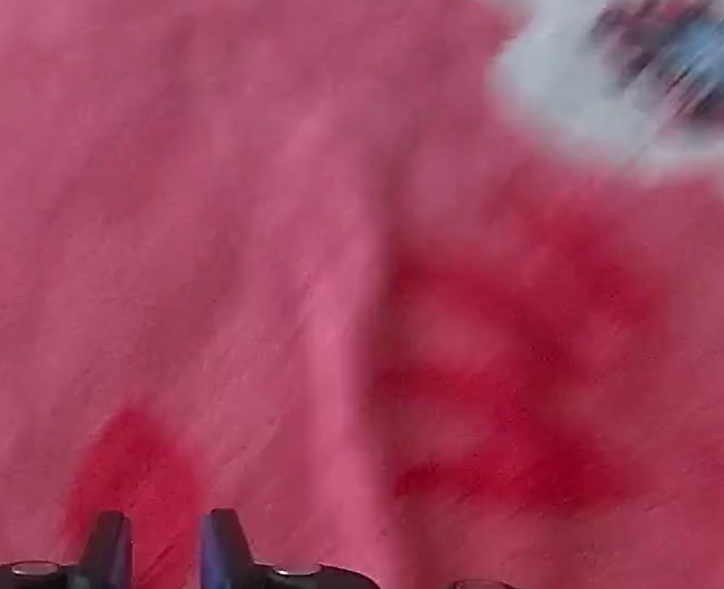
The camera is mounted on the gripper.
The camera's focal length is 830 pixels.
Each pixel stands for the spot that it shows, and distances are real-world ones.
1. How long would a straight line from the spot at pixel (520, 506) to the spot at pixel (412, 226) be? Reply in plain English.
I get 10.1 centimetres.
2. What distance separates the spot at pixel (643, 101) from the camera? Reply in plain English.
About 32.6 centimetres.
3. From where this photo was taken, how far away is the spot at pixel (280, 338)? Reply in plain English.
It's roughly 23.6 centimetres from the lens.
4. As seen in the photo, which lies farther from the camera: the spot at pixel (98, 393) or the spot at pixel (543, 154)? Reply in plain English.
the spot at pixel (543, 154)
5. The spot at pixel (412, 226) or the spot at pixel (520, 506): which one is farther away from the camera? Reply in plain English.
the spot at pixel (412, 226)
